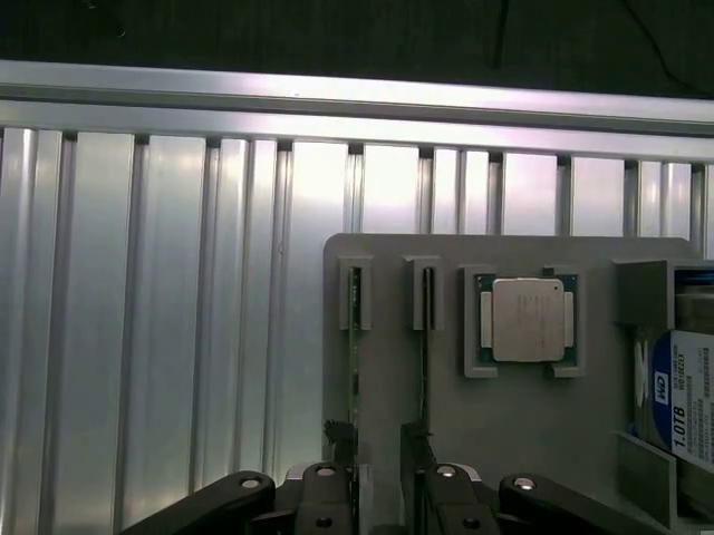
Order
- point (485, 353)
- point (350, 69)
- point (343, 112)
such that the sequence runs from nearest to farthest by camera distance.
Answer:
point (485, 353) < point (343, 112) < point (350, 69)

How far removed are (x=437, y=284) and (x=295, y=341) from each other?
3.29 inches

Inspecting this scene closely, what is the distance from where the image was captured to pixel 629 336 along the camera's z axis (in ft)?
0.789

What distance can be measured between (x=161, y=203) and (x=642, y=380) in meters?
0.275

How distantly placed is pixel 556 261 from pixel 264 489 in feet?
0.664

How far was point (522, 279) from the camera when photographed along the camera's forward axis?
8.90 inches

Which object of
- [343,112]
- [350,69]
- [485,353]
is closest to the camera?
[485,353]

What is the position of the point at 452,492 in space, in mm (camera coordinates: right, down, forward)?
(21, 48, 95)

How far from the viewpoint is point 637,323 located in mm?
225

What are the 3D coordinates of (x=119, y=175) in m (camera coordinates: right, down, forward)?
(-0.131, -0.054, 0.241)

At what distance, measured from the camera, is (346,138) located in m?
0.247

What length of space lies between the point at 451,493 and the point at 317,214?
0.571ft

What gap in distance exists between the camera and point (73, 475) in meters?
0.235

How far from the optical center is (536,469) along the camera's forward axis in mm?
237

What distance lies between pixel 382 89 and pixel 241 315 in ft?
0.491

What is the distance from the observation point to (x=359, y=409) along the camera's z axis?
0.765ft

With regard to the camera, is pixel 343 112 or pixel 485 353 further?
pixel 343 112

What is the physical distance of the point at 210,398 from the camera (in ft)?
0.785

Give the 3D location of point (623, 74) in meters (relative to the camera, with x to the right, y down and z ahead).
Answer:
(0.702, -0.523, 1.142)

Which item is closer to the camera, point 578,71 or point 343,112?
point 343,112

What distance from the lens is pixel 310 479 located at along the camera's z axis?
0.334ft

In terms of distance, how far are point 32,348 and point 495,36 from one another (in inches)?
48.17

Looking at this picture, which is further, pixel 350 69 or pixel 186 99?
pixel 350 69
